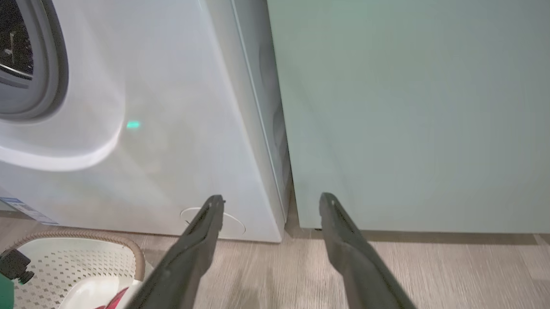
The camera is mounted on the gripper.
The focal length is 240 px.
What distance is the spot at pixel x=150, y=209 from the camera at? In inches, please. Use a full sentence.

The range from the camera to the spot at pixel x=150, y=209 is 14.9 inches.

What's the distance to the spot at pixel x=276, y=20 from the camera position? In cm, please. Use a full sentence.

The z-distance from the camera to the spot at pixel x=276, y=20 is 15.8 centimetres.

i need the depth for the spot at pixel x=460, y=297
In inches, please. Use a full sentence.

The spot at pixel x=460, y=297 sits 13.6 inches from the camera.

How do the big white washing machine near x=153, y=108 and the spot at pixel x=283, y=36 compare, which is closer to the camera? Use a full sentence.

Of the big white washing machine near x=153, y=108 and the spot at pixel x=283, y=36, the shallower in depth is the spot at pixel x=283, y=36.

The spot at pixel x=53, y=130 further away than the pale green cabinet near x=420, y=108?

Yes.

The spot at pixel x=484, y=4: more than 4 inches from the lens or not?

Yes.

